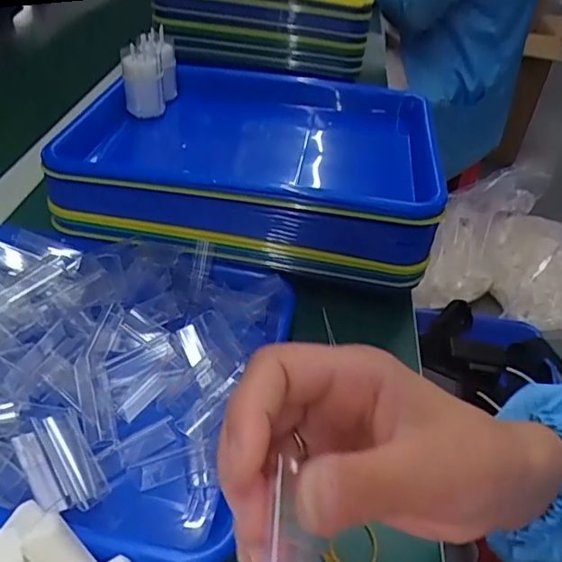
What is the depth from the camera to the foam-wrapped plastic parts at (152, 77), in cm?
55.6
